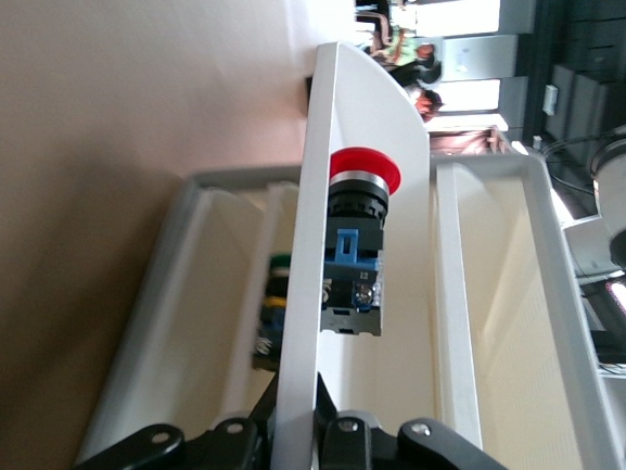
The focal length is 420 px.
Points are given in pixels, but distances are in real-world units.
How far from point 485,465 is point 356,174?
138mm

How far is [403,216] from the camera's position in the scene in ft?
0.949

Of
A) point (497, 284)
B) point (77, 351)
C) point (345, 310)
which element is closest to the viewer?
point (345, 310)

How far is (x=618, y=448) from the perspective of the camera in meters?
0.196

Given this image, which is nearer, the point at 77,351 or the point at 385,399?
the point at 77,351

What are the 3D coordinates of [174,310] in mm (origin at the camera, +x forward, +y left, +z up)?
(304, 99, -55)

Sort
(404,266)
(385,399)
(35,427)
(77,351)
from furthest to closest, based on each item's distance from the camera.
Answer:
(404,266) → (385,399) → (77,351) → (35,427)

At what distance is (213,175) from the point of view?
353mm

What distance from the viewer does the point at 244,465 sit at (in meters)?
0.097

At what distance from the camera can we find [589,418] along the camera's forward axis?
206 millimetres

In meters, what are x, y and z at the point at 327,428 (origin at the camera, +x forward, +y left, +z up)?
(0.115, -0.004, -0.053)

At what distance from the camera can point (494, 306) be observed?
14.89 inches

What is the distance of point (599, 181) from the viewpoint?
522mm

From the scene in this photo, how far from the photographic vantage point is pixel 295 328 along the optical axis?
14.8cm

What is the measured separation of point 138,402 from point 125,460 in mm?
184

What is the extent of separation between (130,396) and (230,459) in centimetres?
20.2

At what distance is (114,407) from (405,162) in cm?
24.1

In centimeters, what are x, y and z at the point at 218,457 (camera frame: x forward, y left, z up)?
(10.0, 2.2, -5.3)

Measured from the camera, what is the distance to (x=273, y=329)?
0.267 metres

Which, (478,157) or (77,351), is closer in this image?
(77,351)

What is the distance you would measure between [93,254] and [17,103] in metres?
0.093

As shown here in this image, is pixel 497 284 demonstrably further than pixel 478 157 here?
Yes

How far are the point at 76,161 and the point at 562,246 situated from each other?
0.297m
